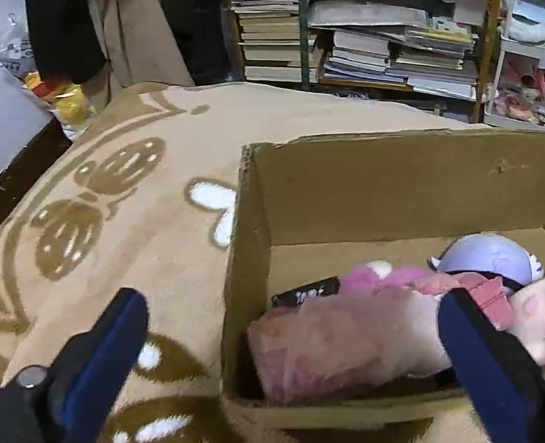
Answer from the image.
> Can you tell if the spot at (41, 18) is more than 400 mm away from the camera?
Yes.
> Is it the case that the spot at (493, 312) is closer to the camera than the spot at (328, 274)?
Yes.
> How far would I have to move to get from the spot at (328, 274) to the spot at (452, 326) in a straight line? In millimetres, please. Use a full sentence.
Between the spot at (328, 274) and the spot at (452, 326), the distance is 192 mm.
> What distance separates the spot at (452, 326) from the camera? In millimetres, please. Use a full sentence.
The spot at (452, 326) lies at roughly 99 mm from the camera.
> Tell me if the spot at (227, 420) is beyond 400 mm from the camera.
No.
